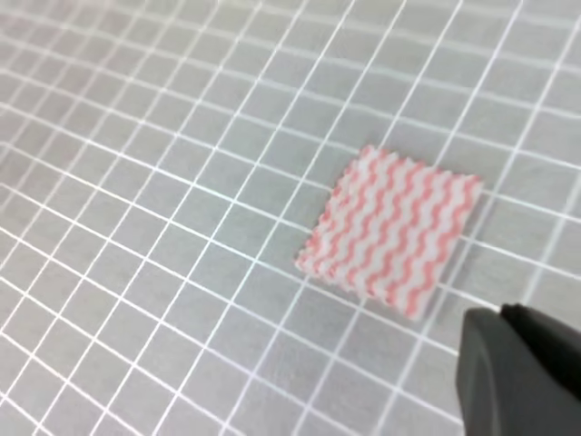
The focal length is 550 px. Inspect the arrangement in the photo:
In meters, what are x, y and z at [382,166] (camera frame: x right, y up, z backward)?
(0.079, 0.053, -0.432)

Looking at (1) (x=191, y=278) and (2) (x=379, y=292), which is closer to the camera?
(2) (x=379, y=292)

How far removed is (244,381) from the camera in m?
0.398

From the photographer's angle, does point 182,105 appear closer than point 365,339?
No

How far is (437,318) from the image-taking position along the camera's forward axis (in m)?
0.372

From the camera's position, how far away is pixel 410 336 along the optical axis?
373 mm

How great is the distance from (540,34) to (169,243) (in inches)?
13.47

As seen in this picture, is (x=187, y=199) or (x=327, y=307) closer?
(x=327, y=307)

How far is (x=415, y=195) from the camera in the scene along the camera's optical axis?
0.413 meters

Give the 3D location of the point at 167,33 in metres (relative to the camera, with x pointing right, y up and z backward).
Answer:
(-0.119, 0.211, -0.584)

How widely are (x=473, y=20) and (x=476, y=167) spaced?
0.456ft

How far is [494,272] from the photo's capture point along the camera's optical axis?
37.3cm

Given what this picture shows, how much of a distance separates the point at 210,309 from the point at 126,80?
28.1 cm

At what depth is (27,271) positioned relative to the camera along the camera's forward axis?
511mm

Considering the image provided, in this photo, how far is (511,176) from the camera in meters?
0.396

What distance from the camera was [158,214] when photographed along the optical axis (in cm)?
48.9

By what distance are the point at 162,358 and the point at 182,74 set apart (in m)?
0.283

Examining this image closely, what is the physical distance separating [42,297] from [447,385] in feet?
1.144

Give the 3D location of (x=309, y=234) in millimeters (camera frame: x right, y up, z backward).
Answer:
(22, -1, -431)

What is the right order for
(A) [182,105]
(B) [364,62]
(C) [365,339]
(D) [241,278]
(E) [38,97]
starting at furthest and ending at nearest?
1. (E) [38,97]
2. (A) [182,105]
3. (B) [364,62]
4. (D) [241,278]
5. (C) [365,339]

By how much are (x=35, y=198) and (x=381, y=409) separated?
389 mm

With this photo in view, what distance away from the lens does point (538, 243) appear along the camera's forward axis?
0.371 metres

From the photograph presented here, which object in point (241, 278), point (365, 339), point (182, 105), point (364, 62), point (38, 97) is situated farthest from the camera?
point (38, 97)
